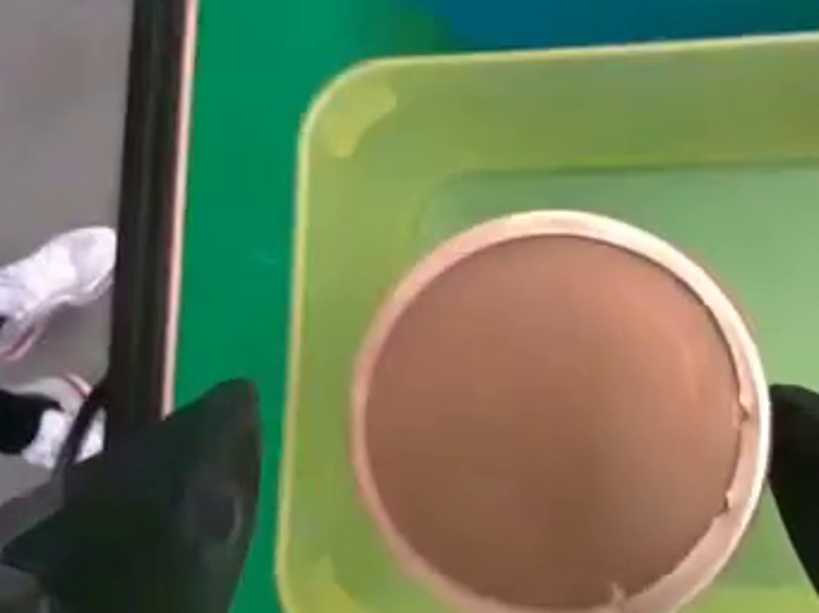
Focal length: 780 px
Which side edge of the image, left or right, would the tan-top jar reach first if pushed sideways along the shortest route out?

right

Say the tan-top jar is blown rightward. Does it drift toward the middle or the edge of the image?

the edge

